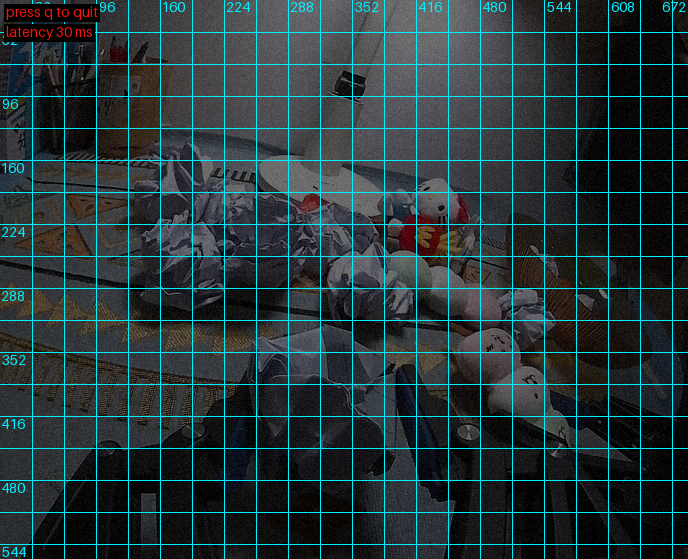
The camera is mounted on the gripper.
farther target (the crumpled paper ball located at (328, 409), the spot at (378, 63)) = the spot at (378, 63)
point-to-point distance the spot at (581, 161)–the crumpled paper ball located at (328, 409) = 53.8 cm
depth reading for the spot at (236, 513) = 9.7 cm
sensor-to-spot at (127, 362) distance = 12.9 cm
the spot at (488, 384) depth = 18.1 cm
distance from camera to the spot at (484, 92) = 39.6 cm
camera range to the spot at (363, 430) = 8.2 cm
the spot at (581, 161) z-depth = 37.0 cm
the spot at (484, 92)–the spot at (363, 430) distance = 51.2 cm
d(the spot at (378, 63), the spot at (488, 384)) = 40.9 cm
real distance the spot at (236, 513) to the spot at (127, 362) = 9.2 cm
